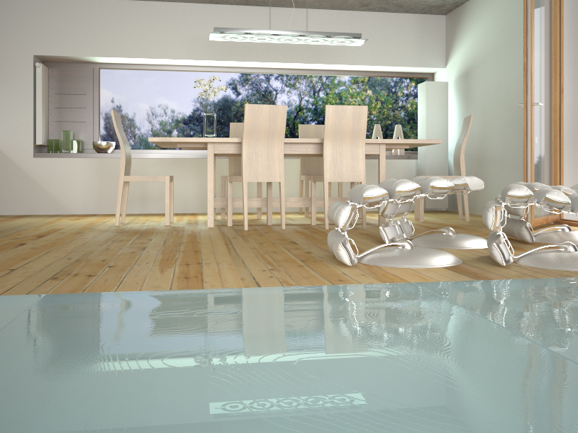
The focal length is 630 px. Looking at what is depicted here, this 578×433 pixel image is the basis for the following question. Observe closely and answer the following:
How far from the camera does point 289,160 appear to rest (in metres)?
7.50

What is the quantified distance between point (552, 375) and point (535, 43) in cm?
421

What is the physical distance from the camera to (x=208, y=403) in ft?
4.11

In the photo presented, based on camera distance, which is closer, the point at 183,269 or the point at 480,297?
the point at 480,297

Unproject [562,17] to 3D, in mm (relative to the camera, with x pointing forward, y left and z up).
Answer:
(5539, -2488, 1808)

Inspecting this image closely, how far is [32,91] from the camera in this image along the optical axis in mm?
7024

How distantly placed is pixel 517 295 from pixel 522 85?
4.15m

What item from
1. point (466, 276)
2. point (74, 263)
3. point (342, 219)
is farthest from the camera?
point (74, 263)

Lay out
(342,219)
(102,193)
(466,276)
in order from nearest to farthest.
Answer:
(466,276)
(342,219)
(102,193)

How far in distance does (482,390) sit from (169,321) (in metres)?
0.99

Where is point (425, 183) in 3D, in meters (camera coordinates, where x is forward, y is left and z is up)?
(3.07, -0.67, 0.16)

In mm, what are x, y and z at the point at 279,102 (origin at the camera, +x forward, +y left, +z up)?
(7868, 117, 1441)

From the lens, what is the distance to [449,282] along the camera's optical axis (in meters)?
2.61

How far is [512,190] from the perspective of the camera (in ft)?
9.70

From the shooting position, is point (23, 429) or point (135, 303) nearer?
point (23, 429)

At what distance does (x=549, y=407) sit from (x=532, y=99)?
4126mm

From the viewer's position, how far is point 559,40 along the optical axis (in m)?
5.56

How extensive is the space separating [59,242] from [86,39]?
12.0 feet

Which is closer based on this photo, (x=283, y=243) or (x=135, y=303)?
(x=135, y=303)

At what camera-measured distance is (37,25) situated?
6.98 metres

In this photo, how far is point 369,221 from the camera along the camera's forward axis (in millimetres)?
6013

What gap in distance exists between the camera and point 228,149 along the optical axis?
536cm

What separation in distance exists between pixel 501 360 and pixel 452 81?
21.3 feet
